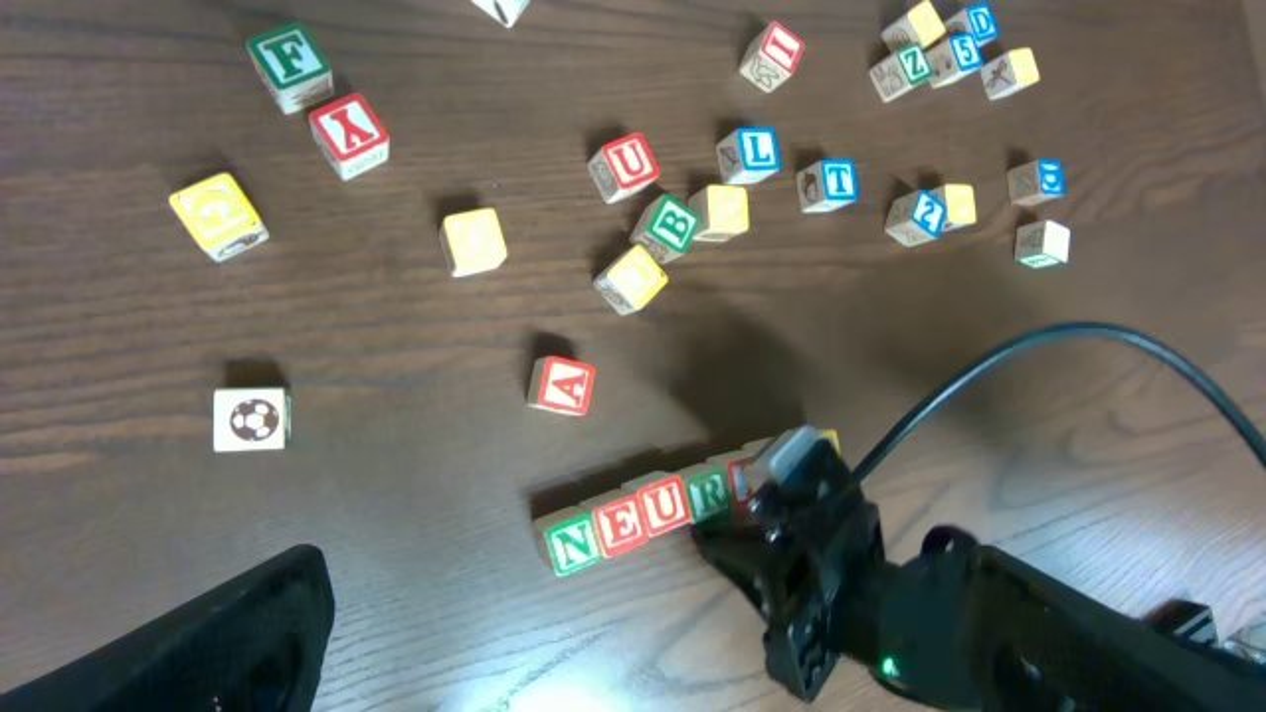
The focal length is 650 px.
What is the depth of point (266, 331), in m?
0.350
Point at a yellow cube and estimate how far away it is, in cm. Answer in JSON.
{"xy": [218, 214], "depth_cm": 32.4}
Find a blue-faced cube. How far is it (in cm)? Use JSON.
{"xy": [748, 157], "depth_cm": 43.6}
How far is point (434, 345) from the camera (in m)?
0.382
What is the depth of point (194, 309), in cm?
33.8
